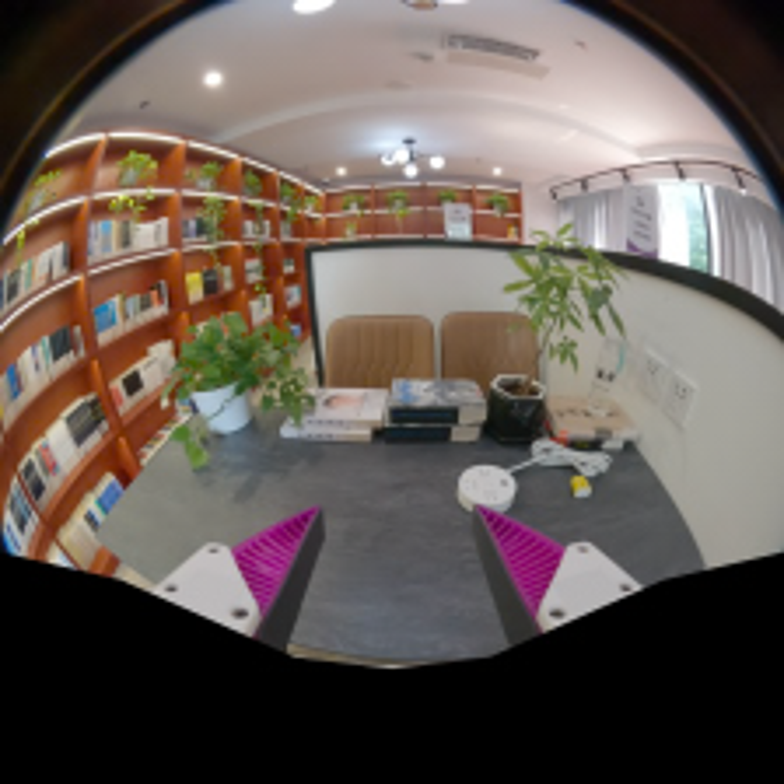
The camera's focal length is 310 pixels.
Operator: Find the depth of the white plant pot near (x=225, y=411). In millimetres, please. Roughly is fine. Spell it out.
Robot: Six hundred seventy-three millimetres
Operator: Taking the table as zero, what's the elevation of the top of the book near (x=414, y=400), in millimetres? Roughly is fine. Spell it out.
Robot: Eighty-nine millimetres
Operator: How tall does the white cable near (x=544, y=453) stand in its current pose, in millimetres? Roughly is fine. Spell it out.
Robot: Thirty-nine millimetres
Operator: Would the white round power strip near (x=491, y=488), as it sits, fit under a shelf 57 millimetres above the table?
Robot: Yes
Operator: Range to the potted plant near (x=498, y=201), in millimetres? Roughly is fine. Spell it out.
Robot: Three thousand nine hundred seven millimetres
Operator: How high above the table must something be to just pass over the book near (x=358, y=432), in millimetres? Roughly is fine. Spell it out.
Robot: Twenty-nine millimetres
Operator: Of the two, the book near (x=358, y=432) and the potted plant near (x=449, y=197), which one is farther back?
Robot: The potted plant
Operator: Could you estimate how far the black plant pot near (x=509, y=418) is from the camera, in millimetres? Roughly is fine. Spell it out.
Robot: Five hundred ninety-five millimetres
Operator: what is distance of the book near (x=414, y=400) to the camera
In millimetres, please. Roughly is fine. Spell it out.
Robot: Six hundred forty millimetres
